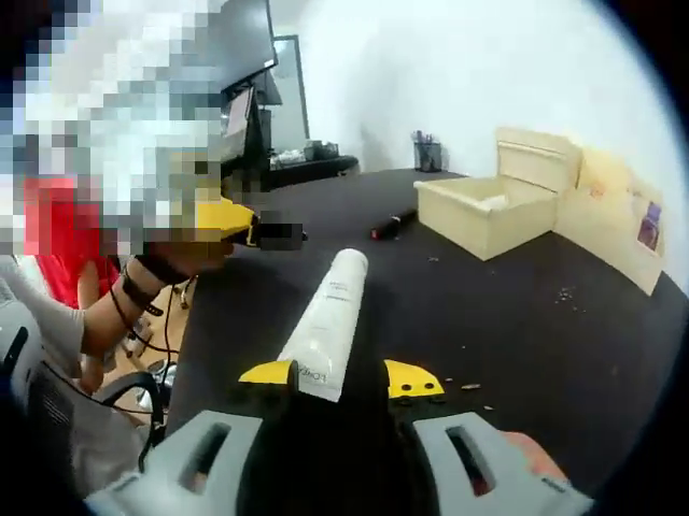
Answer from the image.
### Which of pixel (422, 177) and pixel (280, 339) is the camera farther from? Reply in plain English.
Pixel (422, 177) is deeper.

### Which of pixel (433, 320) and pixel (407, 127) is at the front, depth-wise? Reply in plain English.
Pixel (433, 320), it seems.

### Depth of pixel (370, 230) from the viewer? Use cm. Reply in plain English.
Estimated at 29.2 centimetres.

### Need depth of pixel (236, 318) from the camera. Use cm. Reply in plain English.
Estimated at 16.6 centimetres.

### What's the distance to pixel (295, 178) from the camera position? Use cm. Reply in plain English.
The depth is 127.3 centimetres.

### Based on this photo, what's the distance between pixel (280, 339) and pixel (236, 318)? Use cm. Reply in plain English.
roughly 4.9 centimetres

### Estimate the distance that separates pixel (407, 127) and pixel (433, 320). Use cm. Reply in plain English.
~89.3 centimetres

